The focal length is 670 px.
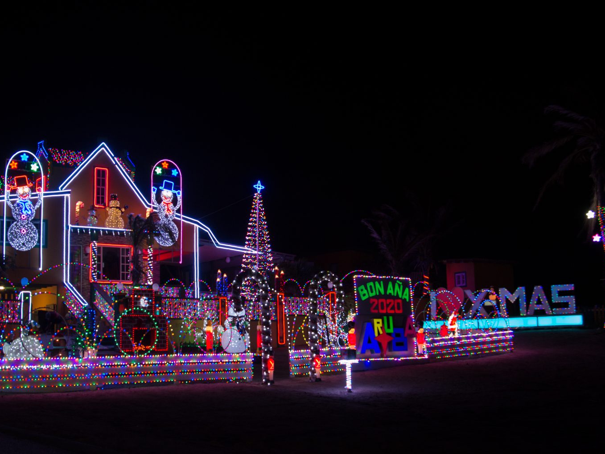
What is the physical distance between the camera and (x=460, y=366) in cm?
1890

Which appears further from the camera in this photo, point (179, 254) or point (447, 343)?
point (179, 254)

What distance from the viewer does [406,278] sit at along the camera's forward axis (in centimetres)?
1833

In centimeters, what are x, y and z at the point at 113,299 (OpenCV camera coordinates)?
(-623, 240, 2189)

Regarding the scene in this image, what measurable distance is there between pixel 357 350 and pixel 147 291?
253 inches

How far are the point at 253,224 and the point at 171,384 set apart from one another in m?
15.5

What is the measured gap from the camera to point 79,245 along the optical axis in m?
26.1

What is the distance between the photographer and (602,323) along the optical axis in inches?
1223

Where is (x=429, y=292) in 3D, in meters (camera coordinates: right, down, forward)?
(4.89, 2.53, 25.82)

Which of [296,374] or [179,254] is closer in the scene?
[296,374]

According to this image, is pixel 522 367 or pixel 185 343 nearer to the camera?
pixel 522 367

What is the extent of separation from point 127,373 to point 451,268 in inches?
1264

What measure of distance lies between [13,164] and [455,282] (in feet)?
93.5

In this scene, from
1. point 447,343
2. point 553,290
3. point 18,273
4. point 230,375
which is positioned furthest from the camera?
point 553,290

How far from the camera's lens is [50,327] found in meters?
22.8

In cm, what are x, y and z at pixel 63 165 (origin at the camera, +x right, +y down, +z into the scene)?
(-989, -256, 2748)

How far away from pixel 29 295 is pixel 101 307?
181 inches

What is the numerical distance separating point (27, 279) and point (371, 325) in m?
12.4

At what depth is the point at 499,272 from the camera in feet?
143

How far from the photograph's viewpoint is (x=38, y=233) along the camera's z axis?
2527 centimetres

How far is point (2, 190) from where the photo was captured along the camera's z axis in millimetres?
26853

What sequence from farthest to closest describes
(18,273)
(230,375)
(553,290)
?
(553,290)
(18,273)
(230,375)

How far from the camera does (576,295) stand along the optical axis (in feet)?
135
